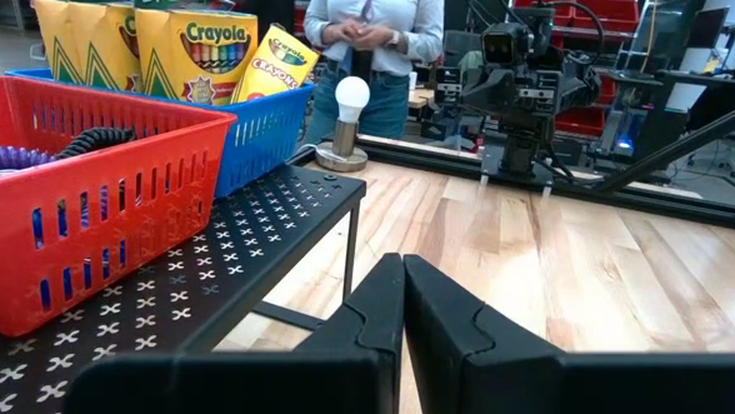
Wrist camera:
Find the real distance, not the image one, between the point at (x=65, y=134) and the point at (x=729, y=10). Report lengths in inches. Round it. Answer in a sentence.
Measured in 3D, the distance from the point at (x=65, y=134) to the point at (x=729, y=10) is 190 inches.
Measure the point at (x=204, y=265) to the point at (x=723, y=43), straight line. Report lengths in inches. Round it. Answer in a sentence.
Going straight from the point at (x=204, y=265) to the point at (x=723, y=43) covers 184 inches.
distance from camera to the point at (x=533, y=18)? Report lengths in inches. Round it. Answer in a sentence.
The point at (x=533, y=18) sits 23 inches from the camera.
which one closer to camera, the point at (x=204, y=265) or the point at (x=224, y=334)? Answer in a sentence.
Of the point at (x=204, y=265) and the point at (x=224, y=334), nearest the camera position is the point at (x=224, y=334).
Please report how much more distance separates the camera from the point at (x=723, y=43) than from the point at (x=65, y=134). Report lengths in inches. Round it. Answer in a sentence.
From the viewpoint, the point at (x=723, y=43) is farther than the point at (x=65, y=134) by approximately 125 inches.
